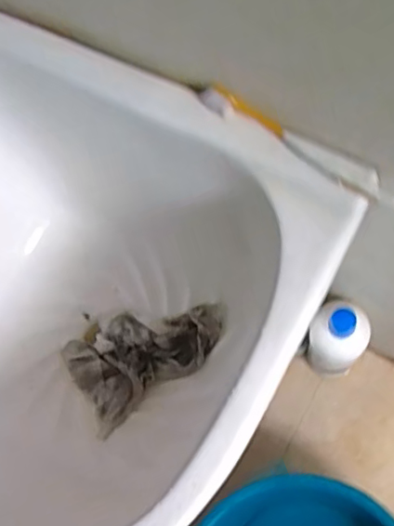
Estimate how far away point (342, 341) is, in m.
0.788
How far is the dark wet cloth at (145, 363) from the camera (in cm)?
69.8
